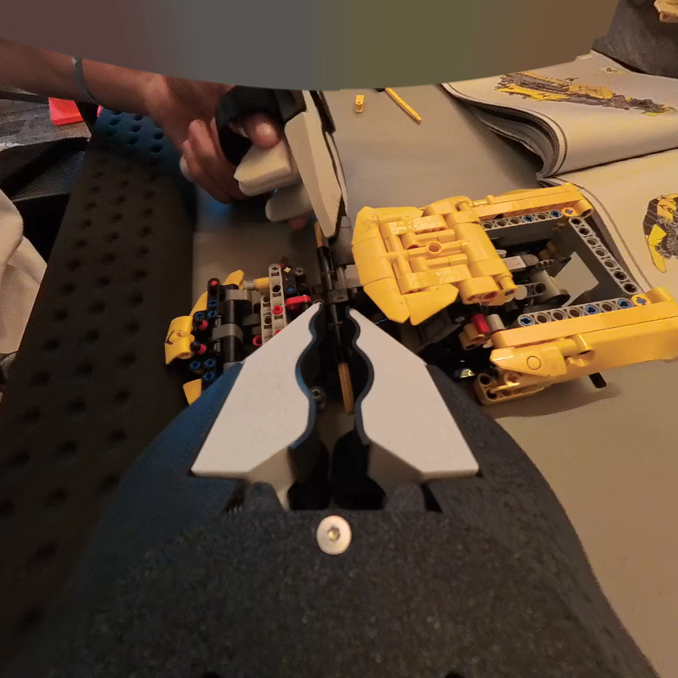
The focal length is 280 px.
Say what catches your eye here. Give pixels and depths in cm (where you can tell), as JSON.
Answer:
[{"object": "black perforated board", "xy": [91, 293], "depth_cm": 18.5}, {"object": "open instruction booklet", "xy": [587, 121], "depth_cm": 22.6}, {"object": "long thin axle", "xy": [345, 381]}, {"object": "grey table", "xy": [550, 477]}]

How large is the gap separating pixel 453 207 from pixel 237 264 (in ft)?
0.514

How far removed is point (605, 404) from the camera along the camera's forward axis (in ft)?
0.515

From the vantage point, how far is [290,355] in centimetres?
10.0

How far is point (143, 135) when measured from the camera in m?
0.274

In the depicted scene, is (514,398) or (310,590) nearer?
(310,590)

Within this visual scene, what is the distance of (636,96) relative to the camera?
26.7cm

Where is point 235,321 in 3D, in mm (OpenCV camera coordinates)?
(-60, -10, 163)

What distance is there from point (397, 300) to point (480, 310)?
4.4 centimetres

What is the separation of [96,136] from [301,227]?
0.810ft

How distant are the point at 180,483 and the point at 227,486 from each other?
11 millimetres

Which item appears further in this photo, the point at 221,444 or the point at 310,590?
the point at 221,444

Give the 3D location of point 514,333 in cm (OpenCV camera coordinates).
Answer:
(7.9, -0.3, 12.7)

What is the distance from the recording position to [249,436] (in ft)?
0.234

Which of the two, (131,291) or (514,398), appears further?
(131,291)

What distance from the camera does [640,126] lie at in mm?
226

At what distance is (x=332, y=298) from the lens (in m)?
0.147

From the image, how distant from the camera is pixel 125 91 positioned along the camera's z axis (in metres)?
0.221
